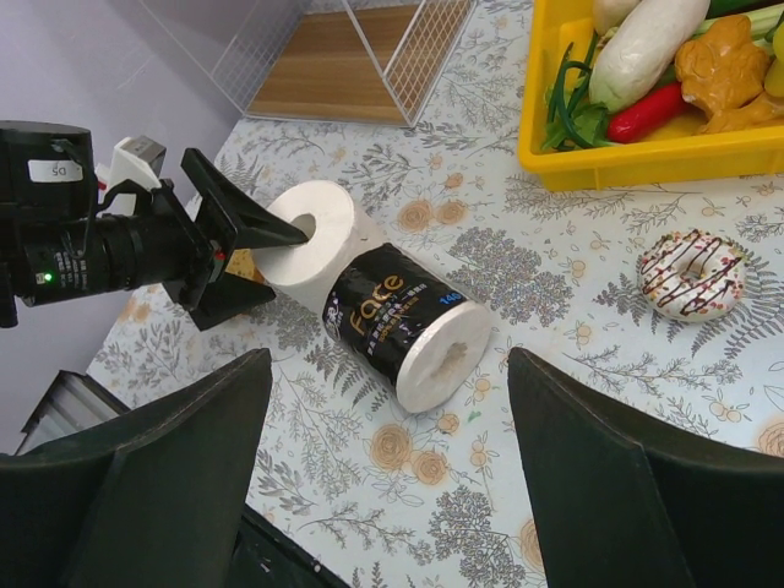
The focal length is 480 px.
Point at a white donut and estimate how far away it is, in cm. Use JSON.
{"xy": [692, 275], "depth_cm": 34.8}
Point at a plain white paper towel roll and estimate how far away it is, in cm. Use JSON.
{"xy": [445, 354], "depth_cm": 36.6}
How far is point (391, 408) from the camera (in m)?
0.439
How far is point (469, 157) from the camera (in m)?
0.512
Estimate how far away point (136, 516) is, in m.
0.073
